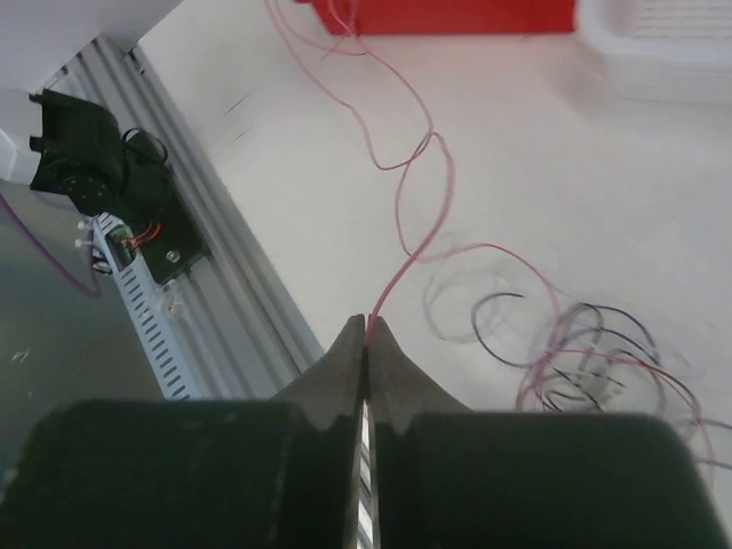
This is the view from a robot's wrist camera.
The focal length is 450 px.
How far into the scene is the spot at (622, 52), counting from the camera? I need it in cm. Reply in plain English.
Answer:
In camera coordinates, the spot at (622, 52) has a depth of 28.8 cm.
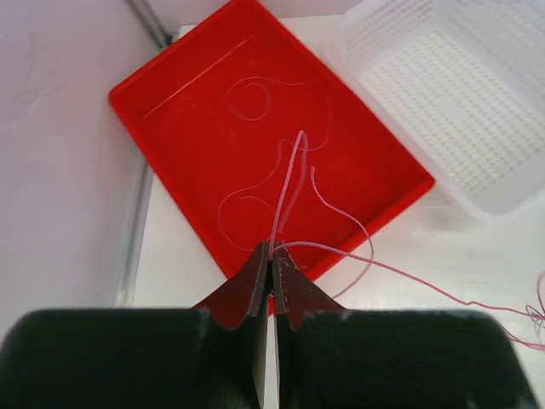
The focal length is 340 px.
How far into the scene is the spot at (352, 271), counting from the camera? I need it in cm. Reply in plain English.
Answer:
In camera coordinates, the spot at (352, 271) has a depth of 47.9 cm.
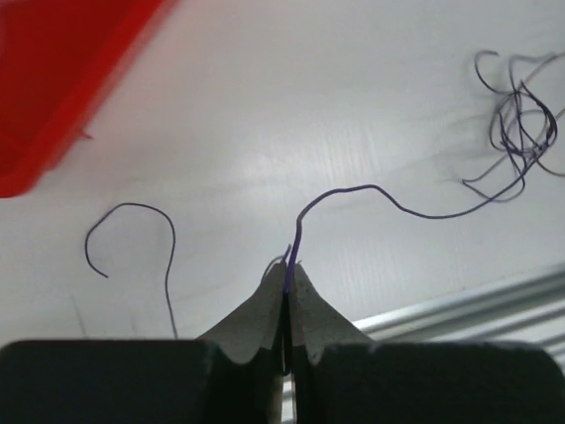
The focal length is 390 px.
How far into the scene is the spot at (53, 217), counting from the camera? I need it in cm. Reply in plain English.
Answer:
In camera coordinates, the spot at (53, 217) has a depth of 31.9 cm.
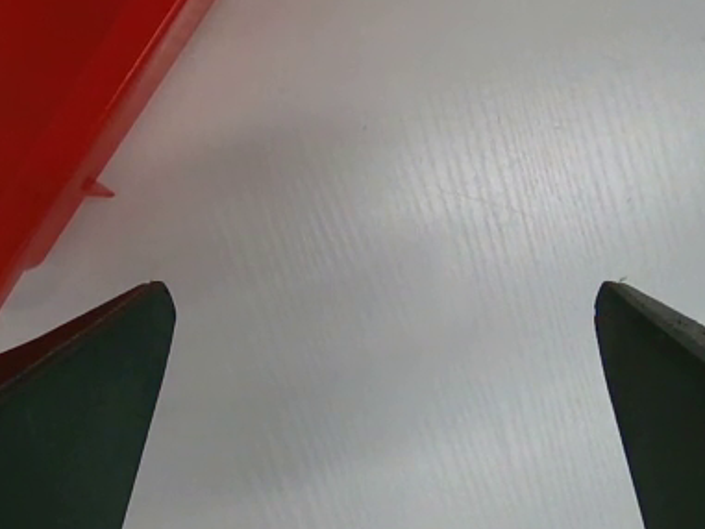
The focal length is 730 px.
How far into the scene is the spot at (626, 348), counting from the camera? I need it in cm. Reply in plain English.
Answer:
In camera coordinates, the spot at (626, 348) has a depth of 13.1 cm.
